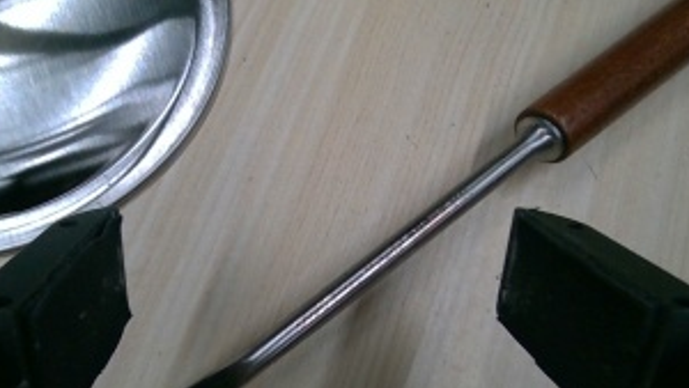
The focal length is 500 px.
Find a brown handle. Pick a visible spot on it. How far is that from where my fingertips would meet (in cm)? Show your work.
Where the fingertips would meet: at (327, 265), depth ~ 11.2 cm
Brown handle: at (595, 95), depth ~ 12.8 cm
Forward = object depth - fingertip depth = 12.8 - 11.2 = 1.6 cm
Right of the fingertips ~ 7.2 cm
Down from the fingertips ~ -4.3 cm
Total distance = sqrt(forward**2 + right**2 + down**2) = sqrt(1.6**2 + 7.2**2 + (-4.3)**2) = 8.5 cm
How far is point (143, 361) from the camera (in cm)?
12.6
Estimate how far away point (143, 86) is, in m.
0.14
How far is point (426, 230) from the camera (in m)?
0.13
